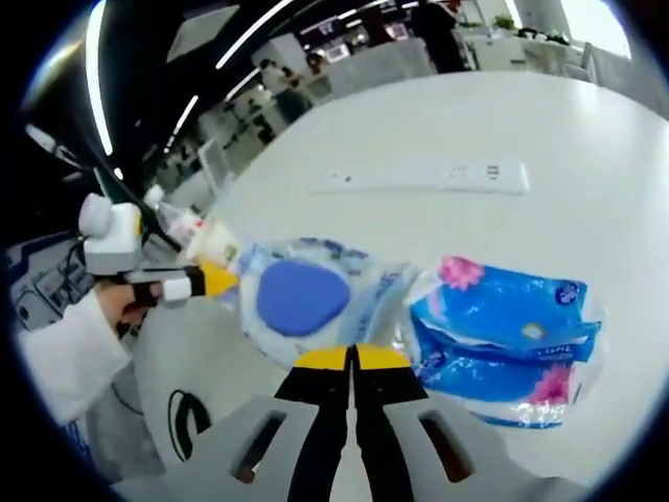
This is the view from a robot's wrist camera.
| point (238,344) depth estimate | 8in |
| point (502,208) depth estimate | 7in |
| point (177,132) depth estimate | 124in |
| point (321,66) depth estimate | 71in |
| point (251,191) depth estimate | 19in |
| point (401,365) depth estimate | 3in |
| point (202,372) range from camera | 8in |
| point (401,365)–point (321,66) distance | 104in |
